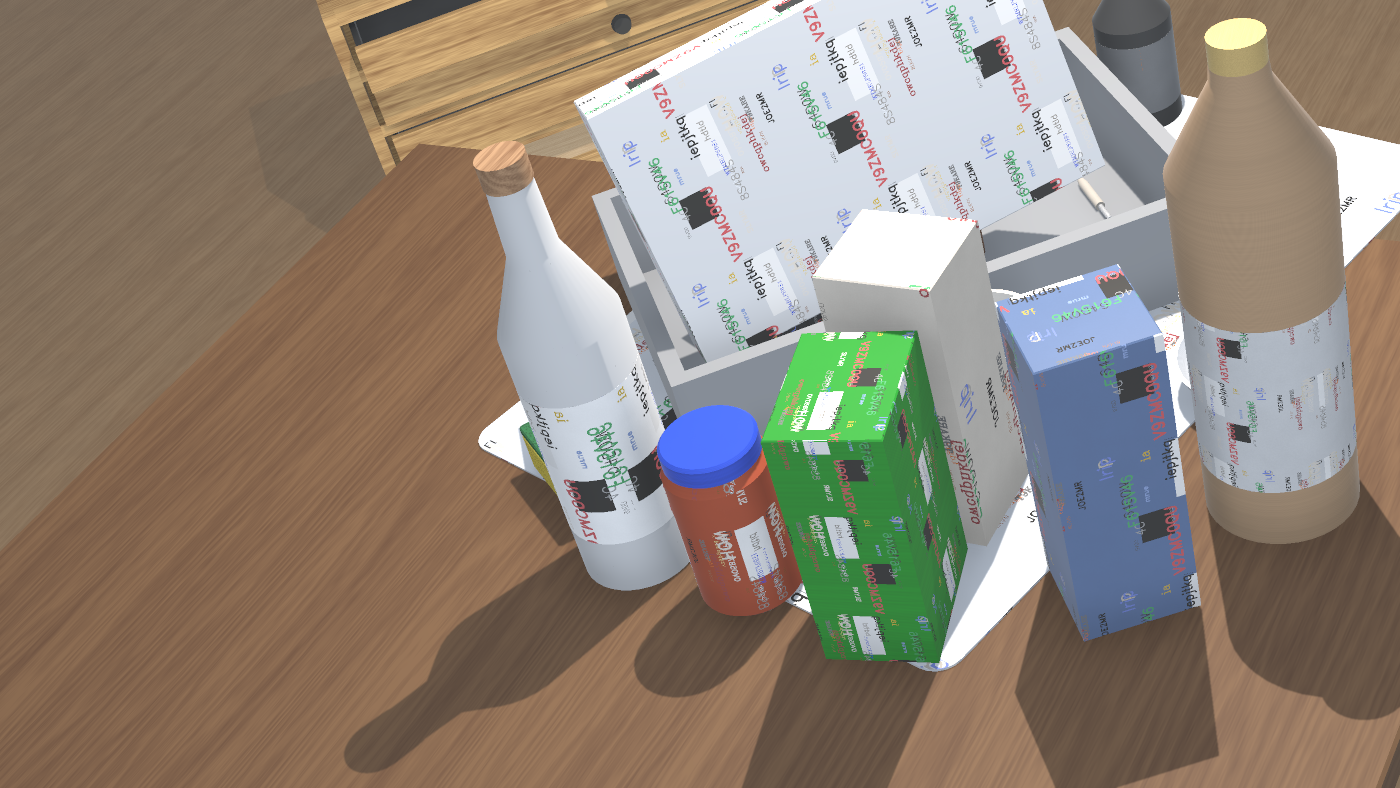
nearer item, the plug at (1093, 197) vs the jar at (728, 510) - The jar
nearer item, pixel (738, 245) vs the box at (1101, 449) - The box at (1101, 449)
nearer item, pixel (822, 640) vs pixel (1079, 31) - Pixel (822, 640)
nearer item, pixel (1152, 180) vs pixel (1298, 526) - Pixel (1298, 526)
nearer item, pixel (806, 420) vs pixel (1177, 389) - Pixel (806, 420)
